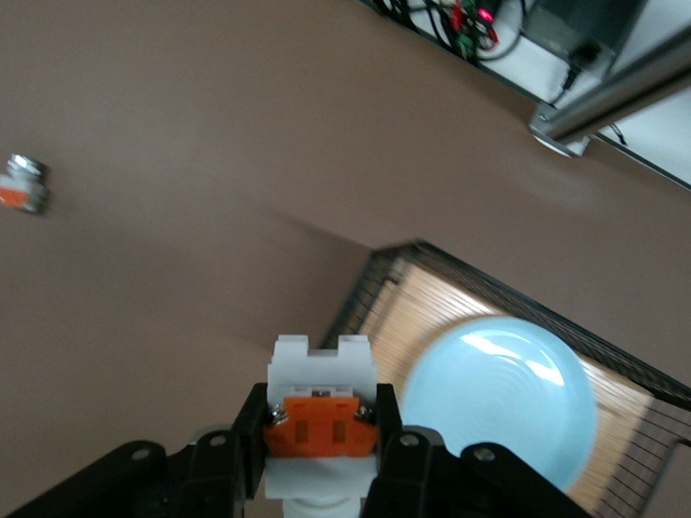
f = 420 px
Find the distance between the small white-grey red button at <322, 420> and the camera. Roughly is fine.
About 13 cm.

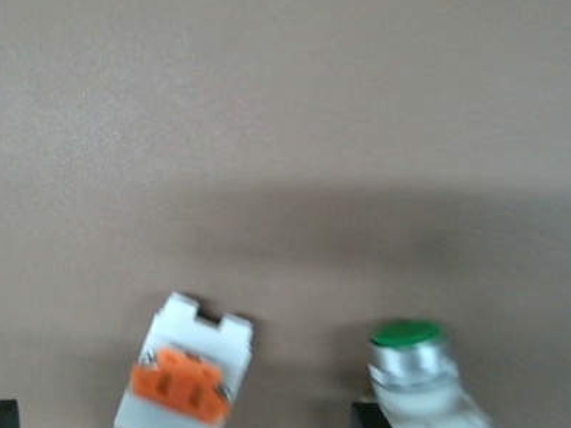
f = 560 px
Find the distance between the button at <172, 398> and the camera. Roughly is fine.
About 20 cm.

